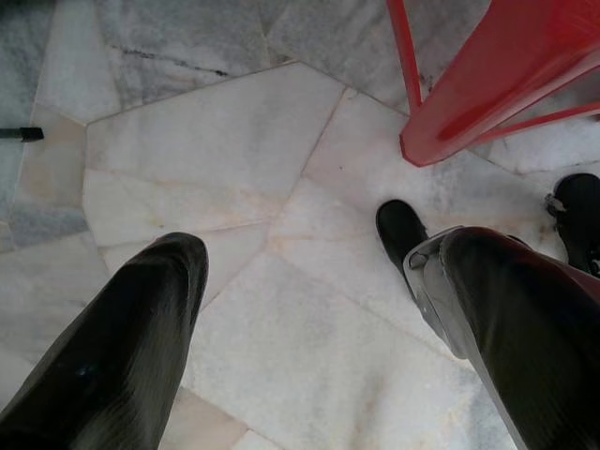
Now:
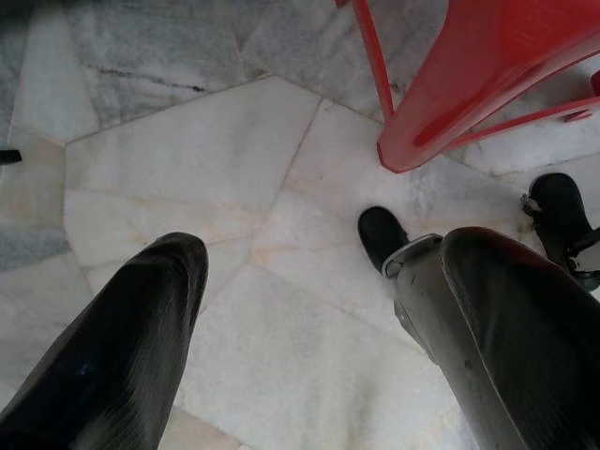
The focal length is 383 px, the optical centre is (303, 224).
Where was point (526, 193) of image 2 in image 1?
[551, 193]
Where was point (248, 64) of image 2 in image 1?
[273, 49]
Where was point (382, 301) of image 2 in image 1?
[397, 295]
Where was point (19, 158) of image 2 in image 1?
[41, 136]
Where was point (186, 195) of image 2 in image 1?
[204, 179]
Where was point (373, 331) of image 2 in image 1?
[386, 325]
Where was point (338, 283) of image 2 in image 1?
[353, 275]
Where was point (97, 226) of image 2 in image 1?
[115, 206]
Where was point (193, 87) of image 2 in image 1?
[216, 71]
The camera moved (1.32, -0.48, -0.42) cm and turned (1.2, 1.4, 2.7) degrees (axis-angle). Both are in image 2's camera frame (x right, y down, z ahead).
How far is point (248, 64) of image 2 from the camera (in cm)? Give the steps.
Same point in image 1: (273, 49)
Lens distortion: small
Corrected for the turn = (273, 49) rotated by (-1.2, -1.4, -2.7) degrees = (256, 60)
Shift in x = 256 − 248 = 8 px, too small to triangulate
Estimated depth ≈ 64.4 cm
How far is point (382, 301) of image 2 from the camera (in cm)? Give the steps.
Same point in image 1: (397, 295)
Lens distortion: small
Corrected for the turn = (397, 295) rotated by (-1.2, -1.4, -2.7) degrees = (391, 299)
Shift in x = 391 − 382 = 9 px, too small to triangulate
Estimated depth ≈ 65.7 cm
